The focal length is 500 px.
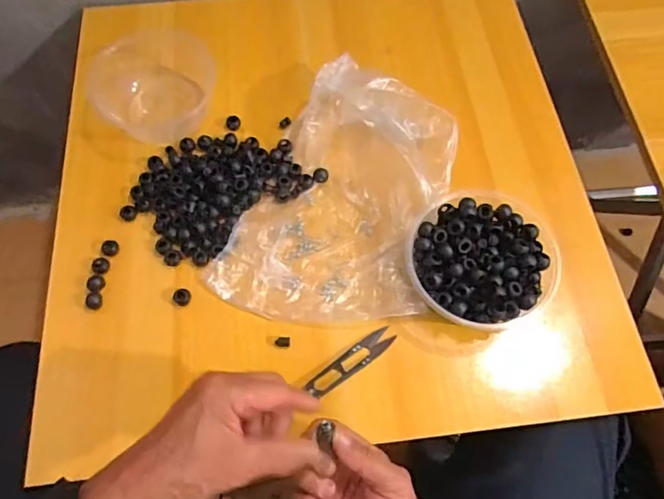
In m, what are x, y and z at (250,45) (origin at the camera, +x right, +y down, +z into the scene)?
(-0.108, -0.270, 0.656)

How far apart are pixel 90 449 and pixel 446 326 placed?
13.99 inches

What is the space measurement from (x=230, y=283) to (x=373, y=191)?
18.5 centimetres

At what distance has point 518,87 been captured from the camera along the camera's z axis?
62.0 cm

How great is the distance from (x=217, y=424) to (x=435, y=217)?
0.29 meters

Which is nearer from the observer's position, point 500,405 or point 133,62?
point 500,405

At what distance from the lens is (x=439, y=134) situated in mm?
568

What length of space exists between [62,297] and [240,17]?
42.9 centimetres

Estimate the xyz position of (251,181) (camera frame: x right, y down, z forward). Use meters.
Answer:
(-0.089, -0.076, 0.552)

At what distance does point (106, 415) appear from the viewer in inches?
18.43

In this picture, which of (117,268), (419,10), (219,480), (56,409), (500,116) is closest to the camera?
(219,480)

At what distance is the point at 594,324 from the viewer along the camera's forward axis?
50.3 cm

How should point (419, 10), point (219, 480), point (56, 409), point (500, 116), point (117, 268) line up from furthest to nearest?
point (419, 10), point (500, 116), point (117, 268), point (56, 409), point (219, 480)

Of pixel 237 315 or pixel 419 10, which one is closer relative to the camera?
pixel 237 315

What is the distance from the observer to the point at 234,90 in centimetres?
62.6

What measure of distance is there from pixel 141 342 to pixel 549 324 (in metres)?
0.41

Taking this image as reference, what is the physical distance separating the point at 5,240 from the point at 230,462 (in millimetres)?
1062

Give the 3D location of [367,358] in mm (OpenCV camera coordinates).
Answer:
(35, 108, 492)

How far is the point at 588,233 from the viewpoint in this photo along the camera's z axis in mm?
531

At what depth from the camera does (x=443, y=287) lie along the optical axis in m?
0.48

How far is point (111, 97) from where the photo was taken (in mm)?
598

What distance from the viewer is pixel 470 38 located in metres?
0.65
